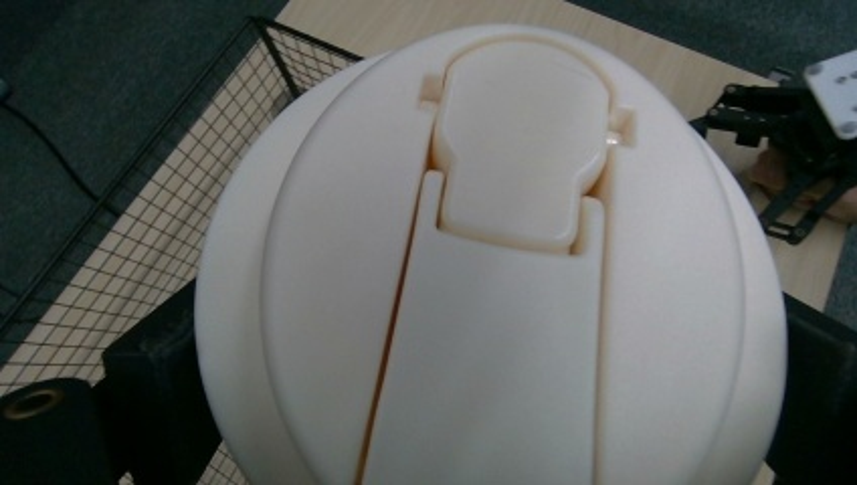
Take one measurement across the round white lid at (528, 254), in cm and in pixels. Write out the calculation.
Real size ≈ 9.3 cm
Edges: (203, 254), (771, 254)
Size in the image = 771 - 203 = 568 px
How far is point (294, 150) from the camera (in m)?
0.079
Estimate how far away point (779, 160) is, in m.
0.365
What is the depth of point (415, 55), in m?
0.078
